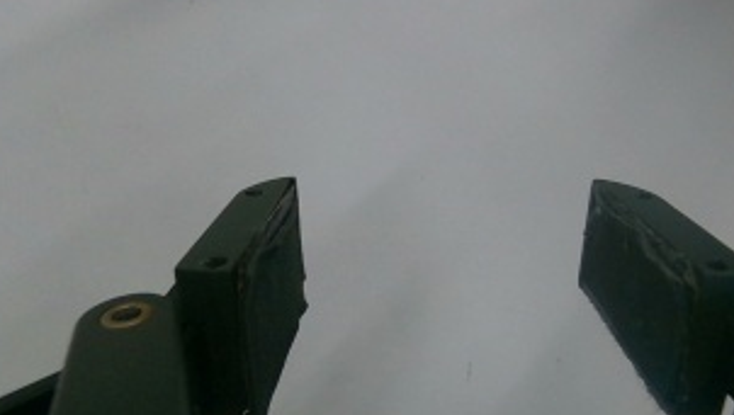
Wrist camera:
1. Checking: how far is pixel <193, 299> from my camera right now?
Approx. 79 mm.
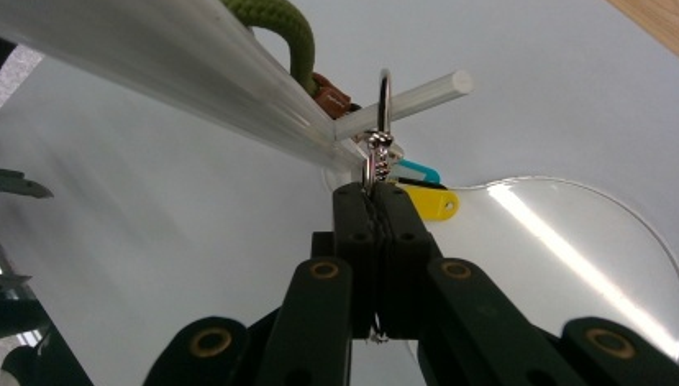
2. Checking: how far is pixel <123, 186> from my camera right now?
Approx. 316 mm.
